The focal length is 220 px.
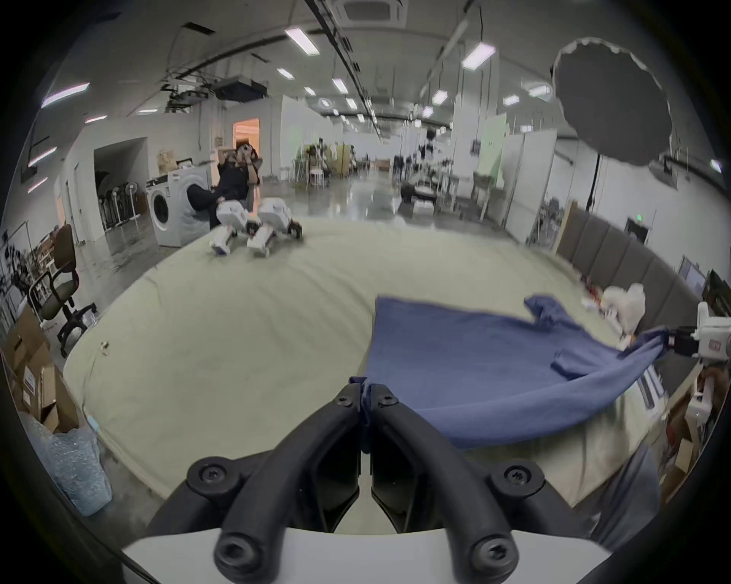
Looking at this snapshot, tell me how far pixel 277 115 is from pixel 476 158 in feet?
18.575

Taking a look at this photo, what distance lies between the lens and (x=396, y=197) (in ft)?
14.192

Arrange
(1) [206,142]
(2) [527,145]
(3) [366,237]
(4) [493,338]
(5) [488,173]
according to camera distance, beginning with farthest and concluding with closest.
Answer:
(1) [206,142] > (5) [488,173] > (2) [527,145] > (3) [366,237] > (4) [493,338]

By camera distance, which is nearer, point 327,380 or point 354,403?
point 354,403

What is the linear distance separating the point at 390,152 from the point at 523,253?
644.9 cm

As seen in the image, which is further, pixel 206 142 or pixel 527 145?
pixel 206 142

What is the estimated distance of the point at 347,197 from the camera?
404.6 cm

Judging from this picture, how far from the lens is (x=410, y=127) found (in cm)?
527.3

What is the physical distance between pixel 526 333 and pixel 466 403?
0.283 m

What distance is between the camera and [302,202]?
3648 mm

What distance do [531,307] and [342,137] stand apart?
23.733ft

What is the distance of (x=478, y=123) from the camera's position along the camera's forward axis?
3.928 m

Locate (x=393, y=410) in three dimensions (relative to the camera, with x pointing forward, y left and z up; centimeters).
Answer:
(8.0, -1.1, -4.8)

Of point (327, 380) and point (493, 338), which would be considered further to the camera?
point (493, 338)

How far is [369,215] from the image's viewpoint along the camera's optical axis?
3.069 meters

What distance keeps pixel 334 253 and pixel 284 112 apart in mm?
6647

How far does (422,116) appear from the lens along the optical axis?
5047mm

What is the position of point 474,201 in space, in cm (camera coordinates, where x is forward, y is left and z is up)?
(430.1, -251.4, 210.2)

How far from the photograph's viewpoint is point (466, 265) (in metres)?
0.705

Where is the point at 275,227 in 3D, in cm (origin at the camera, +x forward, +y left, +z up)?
(69.4, 31.9, 22.7)

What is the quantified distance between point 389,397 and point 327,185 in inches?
229.97

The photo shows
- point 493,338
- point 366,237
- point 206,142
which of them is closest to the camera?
point 493,338

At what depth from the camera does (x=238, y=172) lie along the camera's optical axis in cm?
160.2
